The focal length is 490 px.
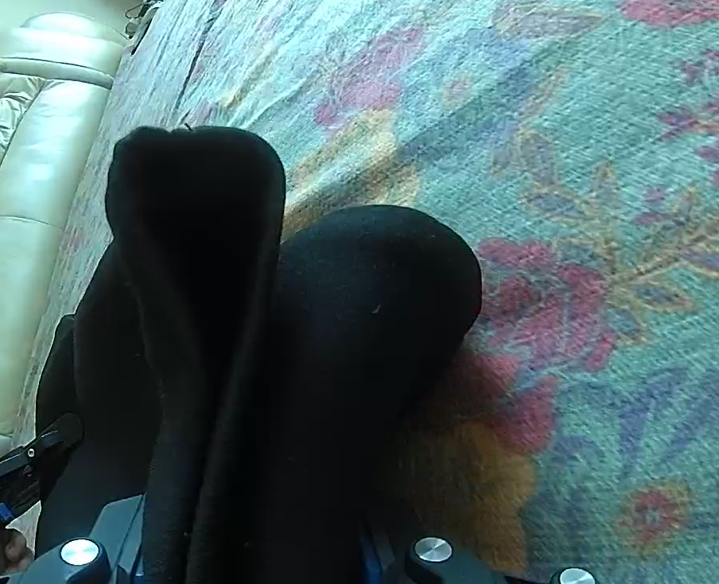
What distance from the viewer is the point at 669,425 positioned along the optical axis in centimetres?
8.3

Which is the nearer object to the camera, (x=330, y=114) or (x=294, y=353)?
(x=294, y=353)

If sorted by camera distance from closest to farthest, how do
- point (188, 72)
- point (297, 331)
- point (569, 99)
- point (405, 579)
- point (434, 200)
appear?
point (405, 579)
point (297, 331)
point (569, 99)
point (434, 200)
point (188, 72)

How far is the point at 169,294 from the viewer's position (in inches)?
3.52

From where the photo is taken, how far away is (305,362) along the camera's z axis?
91mm

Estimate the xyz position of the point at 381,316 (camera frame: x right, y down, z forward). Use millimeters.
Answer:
(4, 5, 98)

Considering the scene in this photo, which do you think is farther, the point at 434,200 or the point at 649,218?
the point at 434,200

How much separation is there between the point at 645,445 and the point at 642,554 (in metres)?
0.022

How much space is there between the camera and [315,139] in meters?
0.225

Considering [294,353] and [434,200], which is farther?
[434,200]

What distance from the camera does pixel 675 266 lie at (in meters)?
0.091

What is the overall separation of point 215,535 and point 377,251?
66mm

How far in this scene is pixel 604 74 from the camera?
11.4cm

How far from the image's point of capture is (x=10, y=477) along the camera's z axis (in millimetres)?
214

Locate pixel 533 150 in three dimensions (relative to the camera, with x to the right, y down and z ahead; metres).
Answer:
(0.050, -0.040, 0.130)

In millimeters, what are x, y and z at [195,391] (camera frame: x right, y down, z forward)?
(-30, 18, 86)

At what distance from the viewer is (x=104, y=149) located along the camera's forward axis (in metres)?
1.058

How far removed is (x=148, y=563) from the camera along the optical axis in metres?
0.069

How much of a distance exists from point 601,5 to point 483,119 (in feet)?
0.186

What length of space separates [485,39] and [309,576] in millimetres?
168

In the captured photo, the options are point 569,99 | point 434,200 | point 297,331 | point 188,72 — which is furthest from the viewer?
point 188,72

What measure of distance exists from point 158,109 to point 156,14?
1.201 meters

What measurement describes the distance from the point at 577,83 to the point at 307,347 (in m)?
0.106
